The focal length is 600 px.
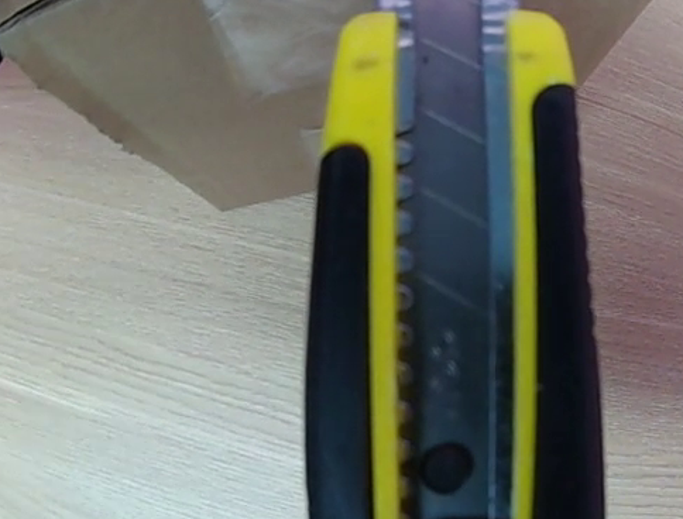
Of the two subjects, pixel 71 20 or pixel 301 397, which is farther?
pixel 301 397

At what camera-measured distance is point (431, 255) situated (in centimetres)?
6.6

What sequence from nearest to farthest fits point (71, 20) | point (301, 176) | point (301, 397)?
point (71, 20) < point (301, 176) < point (301, 397)

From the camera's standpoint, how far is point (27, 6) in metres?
0.081

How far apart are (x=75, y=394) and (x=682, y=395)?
10.49 inches

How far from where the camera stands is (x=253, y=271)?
238mm

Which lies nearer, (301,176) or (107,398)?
(301,176)

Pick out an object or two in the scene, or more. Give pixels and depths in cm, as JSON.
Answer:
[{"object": "utility knife", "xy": [449, 302], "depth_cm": 6.5}, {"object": "blade", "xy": [449, 4], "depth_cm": 7.3}]

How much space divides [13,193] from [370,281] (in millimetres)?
251

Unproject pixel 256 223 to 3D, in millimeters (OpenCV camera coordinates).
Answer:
(-35, -15, 240)

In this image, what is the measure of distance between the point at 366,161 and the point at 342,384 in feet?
0.079

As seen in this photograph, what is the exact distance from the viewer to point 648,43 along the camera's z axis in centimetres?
24.2

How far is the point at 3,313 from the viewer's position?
0.242 m

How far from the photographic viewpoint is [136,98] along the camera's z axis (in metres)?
0.119

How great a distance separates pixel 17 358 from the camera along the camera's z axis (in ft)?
0.786

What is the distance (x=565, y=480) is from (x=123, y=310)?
8.65 inches

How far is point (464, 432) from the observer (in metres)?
0.062

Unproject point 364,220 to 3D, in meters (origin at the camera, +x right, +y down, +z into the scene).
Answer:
(0.002, -0.004, 0.063)
